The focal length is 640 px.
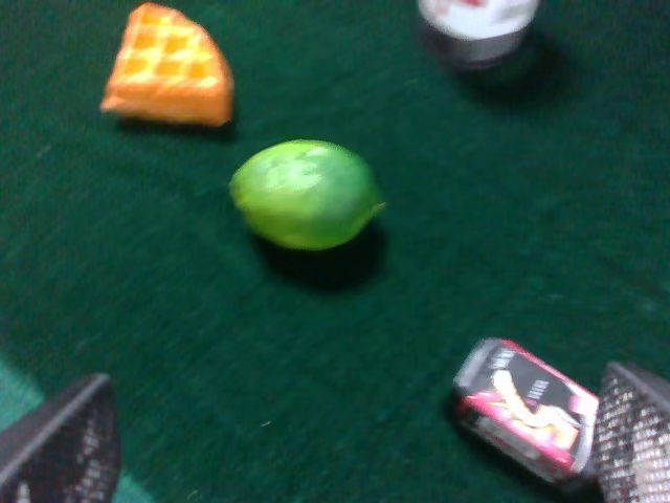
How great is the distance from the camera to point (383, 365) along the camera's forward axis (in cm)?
37.6

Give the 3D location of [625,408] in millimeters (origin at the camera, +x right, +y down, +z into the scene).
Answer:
(46, 25, 103)

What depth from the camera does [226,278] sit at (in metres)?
0.401

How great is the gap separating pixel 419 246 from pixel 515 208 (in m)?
0.073

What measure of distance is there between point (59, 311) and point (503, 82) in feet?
1.146

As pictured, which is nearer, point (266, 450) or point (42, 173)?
point (266, 450)

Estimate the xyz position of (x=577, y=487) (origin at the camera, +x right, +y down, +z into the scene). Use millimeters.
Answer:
(119, 117, 321)

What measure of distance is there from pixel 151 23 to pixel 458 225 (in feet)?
0.860

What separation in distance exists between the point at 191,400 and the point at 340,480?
0.095 m

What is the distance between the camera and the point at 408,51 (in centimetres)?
49.7

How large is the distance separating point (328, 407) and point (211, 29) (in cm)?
31.1

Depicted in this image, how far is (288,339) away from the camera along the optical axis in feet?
1.254

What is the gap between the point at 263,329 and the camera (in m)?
0.385

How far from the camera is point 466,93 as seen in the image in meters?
0.479

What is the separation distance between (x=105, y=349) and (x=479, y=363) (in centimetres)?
21.5

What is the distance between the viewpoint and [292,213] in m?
0.367

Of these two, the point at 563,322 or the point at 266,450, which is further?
the point at 563,322

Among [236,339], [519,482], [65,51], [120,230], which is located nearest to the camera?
[519,482]

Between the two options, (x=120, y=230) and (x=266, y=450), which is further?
(x=120, y=230)

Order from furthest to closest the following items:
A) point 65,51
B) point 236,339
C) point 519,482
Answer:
point 65,51
point 236,339
point 519,482

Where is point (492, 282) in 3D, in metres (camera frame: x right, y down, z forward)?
(0.098, 0.019, 0.404)

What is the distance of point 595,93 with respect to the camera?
48.2 cm

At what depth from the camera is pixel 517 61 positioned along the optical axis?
0.495 m
